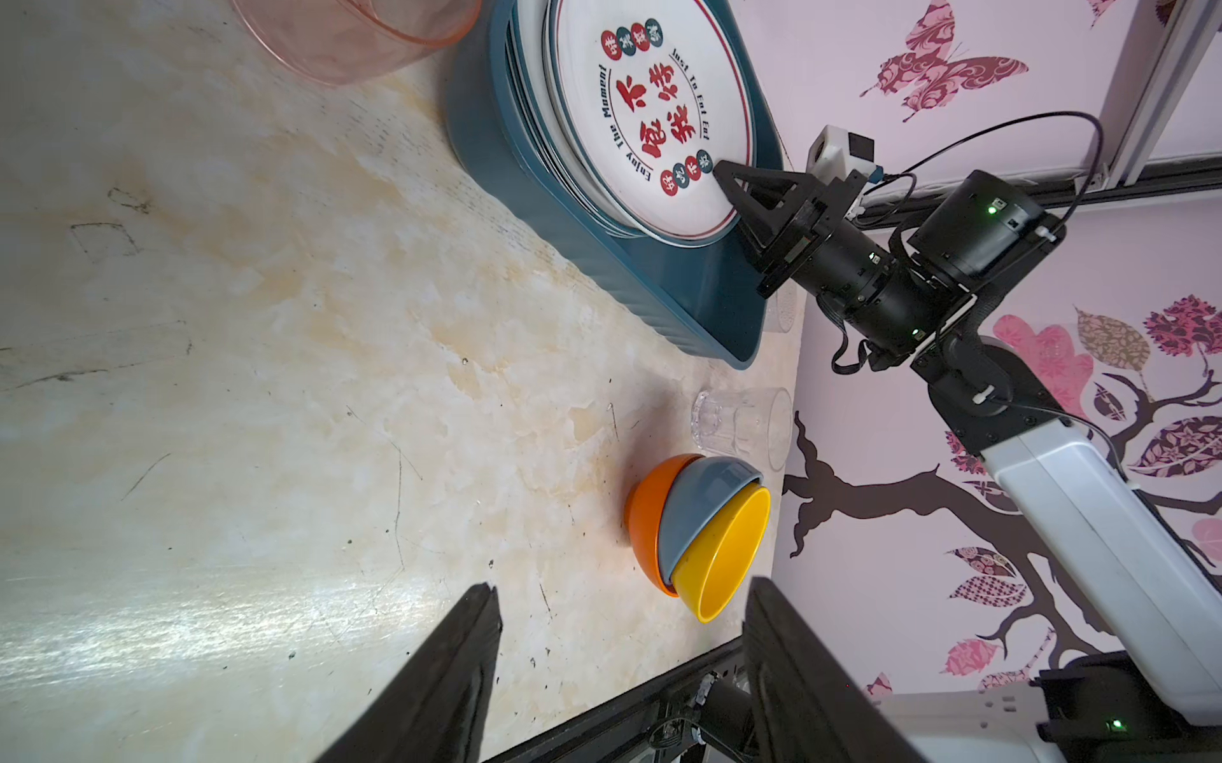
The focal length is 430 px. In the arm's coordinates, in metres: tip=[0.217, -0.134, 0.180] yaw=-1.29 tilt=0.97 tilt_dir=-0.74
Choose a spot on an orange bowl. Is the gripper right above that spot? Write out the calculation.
Orange bowl: pixel (646, 499)
Spot straight below the gripper: (326, 475)
Error right in the image ≈ 0.219 m
Error up in the image ≈ -0.058 m
Image right, in the arm's axes = (cos(yaw), sin(yaw)) = (cos(-1.29), sin(-1.29)) = (0.277, -0.961)
Image up, in the arm's axes = (-sin(yaw), cos(yaw)) = (0.961, 0.277)
Move = error right * image right + error up * image up = 0.219 * (0.277, -0.961) + (-0.058) * (0.961, 0.277) = (0.005, -0.227) m
New position = tip + move = (0.217, -0.134) + (0.005, -0.227) = (0.222, -0.361) m
Distance to move = sqrt(0.005^2 + (-0.227)^2) = 0.227 m
Lined up (within 0.02 m)? 0.227 >= 0.02, so no
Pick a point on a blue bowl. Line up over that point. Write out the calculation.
Blue bowl: pixel (715, 478)
Spot straight below the gripper: (326, 475)
Error right in the image ≈ 0.236 m
Error up in the image ≈ -0.037 m
Image right, in the arm's axes = (cos(yaw), sin(yaw)) = (cos(-1.29), sin(-1.29)) = (0.277, -0.961)
Image up, in the arm's axes = (-sin(yaw), cos(yaw)) = (0.961, 0.277)
Move = error right * image right + error up * image up = 0.236 * (0.277, -0.961) + (-0.037) * (0.961, 0.277) = (0.030, -0.237) m
New position = tip + move = (0.217, -0.134) + (0.030, -0.237) = (0.247, -0.371) m
Distance to move = sqrt(0.030^2 + (-0.237)^2) = 0.239 m
Lined up to begin with (within 0.02 m)? 0.239 >= 0.02, so no
